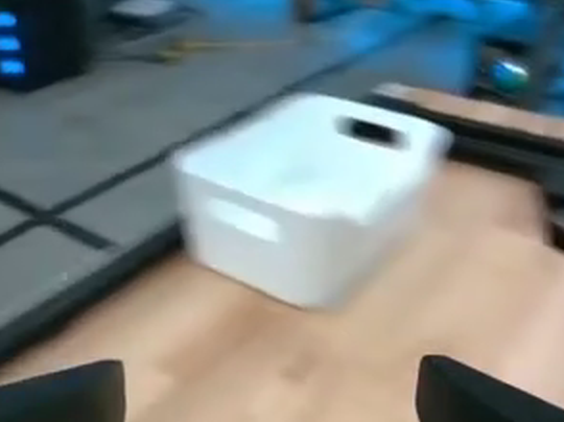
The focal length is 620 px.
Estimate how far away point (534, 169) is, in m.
0.60
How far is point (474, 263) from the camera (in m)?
0.49
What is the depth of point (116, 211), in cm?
217.1
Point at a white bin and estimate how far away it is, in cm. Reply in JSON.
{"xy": [302, 185], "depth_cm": 57.2}
